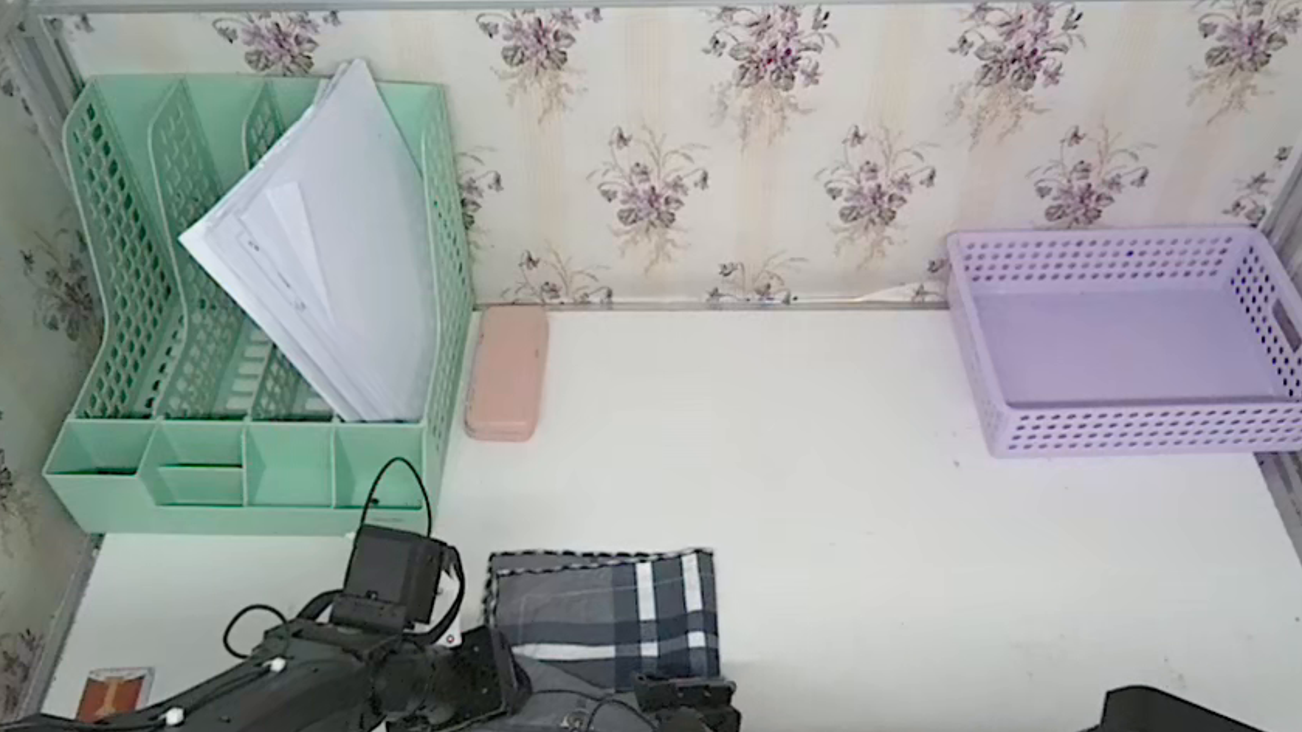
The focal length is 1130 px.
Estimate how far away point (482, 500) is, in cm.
108.6
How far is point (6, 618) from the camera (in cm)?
97.9
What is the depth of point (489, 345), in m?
1.178
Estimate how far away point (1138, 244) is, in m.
1.207
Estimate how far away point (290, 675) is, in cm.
61.1
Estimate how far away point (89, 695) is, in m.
0.928
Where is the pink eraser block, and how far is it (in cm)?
(507, 360), 118.1 cm
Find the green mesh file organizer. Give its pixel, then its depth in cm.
(191, 413), 109.5 cm
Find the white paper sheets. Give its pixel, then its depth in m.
(327, 239), 0.966 m
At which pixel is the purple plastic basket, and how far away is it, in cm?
(1181, 337), 118.1 cm
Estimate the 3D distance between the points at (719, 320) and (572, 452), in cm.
25.0
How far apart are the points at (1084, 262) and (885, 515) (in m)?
0.394
